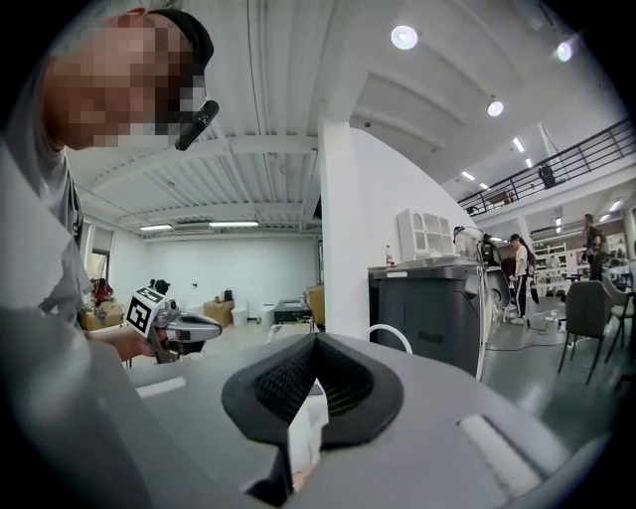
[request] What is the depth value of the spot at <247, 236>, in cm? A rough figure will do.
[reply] about 407 cm
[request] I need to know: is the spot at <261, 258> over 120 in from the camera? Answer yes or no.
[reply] yes
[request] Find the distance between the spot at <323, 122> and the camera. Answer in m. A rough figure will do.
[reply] about 1.03 m
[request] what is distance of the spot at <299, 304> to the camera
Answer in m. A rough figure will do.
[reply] about 2.41 m
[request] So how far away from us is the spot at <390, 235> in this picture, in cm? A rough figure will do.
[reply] about 205 cm
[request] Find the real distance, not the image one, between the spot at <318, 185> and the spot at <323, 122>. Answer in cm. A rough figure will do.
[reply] about 115 cm
